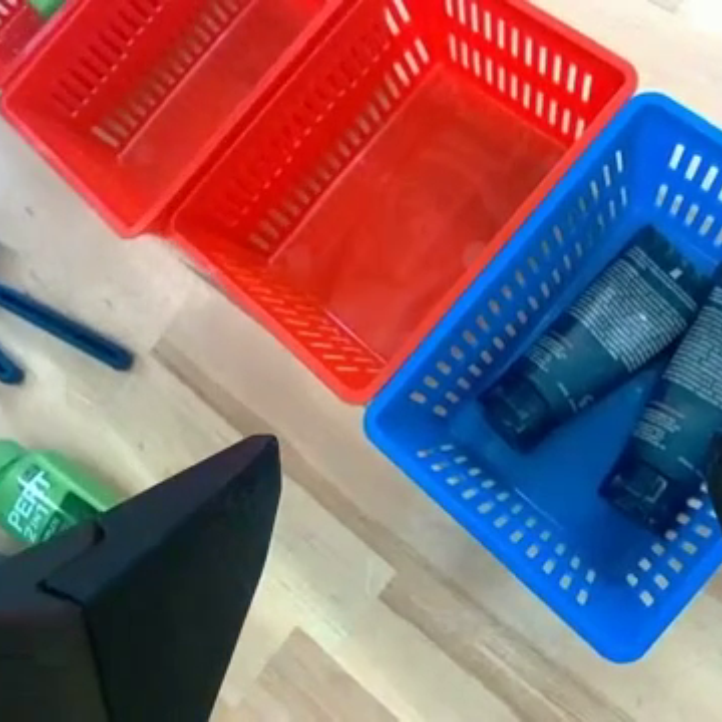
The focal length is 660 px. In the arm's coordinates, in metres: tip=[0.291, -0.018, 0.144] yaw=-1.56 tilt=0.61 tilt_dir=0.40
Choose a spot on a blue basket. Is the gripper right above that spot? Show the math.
Blue basket: at (574, 478)
Going straight down, the gripper lands at: (575, 482)
Gap right in the image: about 0.000 m
Gap up in the image: about 0.002 m
Image right, in the arm's axes = (cos(yaw), sin(yaw)) = (cos(-1.56), sin(-1.56)) = (0.011, -1.000)
Image up, in the arm's axes = (-sin(yaw), cos(yaw)) = (1.000, 0.011)
Move = gap right * image right + gap up * image up = 0.000 * (0.011, -1.000) + 0.002 * (1.000, 0.011) = (0.002, 0.000) m
Target = tip + move = (0.291, -0.018) + (0.002, 0.000) = (0.293, -0.018) m
Length of the move = sqrt(0.002^2 + 0.000^2) = 0.002 m
Lined up (within 0.02 m)? 0.002 < 0.02, so yes
